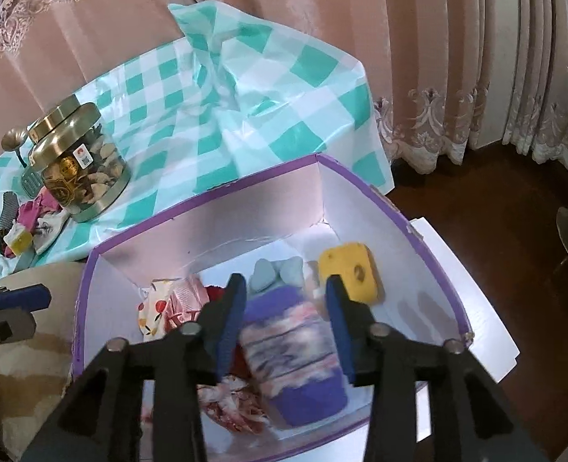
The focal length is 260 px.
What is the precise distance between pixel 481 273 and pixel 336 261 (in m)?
0.81

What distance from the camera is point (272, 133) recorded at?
1.031 ft

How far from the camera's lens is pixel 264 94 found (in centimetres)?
35.0

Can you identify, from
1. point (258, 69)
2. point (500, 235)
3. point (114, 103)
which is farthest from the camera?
point (500, 235)

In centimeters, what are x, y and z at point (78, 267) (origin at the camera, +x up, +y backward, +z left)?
(-5.6, -26.8, 28.3)

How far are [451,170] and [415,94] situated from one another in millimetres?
490

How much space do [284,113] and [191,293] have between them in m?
0.25

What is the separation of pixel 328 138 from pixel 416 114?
0.70 m

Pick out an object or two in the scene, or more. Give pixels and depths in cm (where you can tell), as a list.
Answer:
- dark wooden floor (491, 212): 84.3 cm
- gold-lidded glass jar (78, 158)
- purple-rimmed white box (199, 199): 26.7 cm
- pale blue cloth (273, 275): 29.1 cm
- teal checked cloth (240, 99): 36.3 cm
- fruit-print cloth (150, 309): 28.8 cm

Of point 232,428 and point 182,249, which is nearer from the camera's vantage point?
point 232,428

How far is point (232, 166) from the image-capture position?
30.0cm

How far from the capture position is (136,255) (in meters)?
0.28

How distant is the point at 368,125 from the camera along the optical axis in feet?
1.11

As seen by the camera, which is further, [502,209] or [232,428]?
[502,209]

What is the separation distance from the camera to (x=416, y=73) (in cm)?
65.8

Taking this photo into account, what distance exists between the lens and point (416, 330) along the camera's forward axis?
20.4 centimetres

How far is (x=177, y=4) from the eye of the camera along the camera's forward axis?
0.29 metres

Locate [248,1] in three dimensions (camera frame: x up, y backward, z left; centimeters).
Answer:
(49.6, -38.9, 8.0)
